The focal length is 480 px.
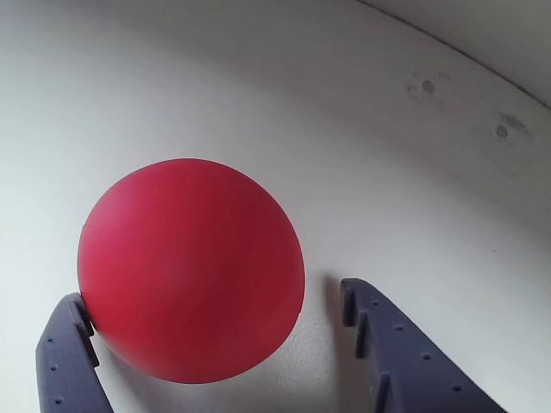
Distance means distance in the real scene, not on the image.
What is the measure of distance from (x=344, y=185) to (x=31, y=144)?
0.13 metres

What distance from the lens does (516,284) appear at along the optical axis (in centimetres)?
15.0

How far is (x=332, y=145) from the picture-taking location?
16.3 cm

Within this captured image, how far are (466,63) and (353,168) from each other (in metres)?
0.07

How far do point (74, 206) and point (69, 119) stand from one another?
38mm

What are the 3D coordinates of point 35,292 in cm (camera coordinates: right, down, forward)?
(-9.8, 3.2, 13.9)

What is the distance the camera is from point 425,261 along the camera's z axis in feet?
0.50

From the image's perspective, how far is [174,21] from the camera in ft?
0.60

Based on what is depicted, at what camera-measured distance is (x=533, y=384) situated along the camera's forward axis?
139 millimetres

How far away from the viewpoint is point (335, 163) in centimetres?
16.1

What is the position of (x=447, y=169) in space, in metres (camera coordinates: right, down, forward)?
(0.049, -0.012, 0.162)

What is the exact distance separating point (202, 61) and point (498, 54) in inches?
4.64

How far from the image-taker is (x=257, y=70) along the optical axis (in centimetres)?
17.3

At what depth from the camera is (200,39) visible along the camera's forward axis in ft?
0.58

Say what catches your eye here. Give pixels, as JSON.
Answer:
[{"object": "small smooth red ball", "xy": [190, 269]}]
